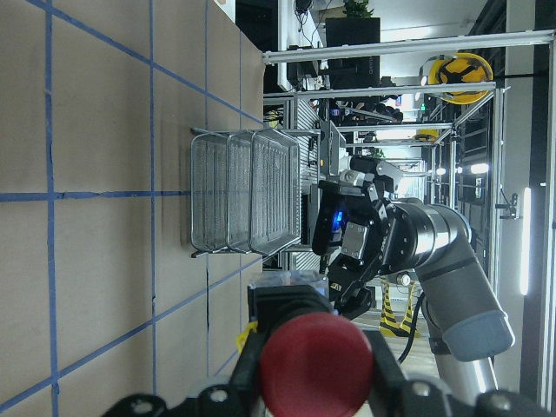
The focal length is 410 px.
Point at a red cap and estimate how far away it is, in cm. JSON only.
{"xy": [315, 368], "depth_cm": 12.5}
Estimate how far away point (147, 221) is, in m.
0.721
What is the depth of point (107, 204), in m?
0.613
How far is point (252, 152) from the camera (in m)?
0.824
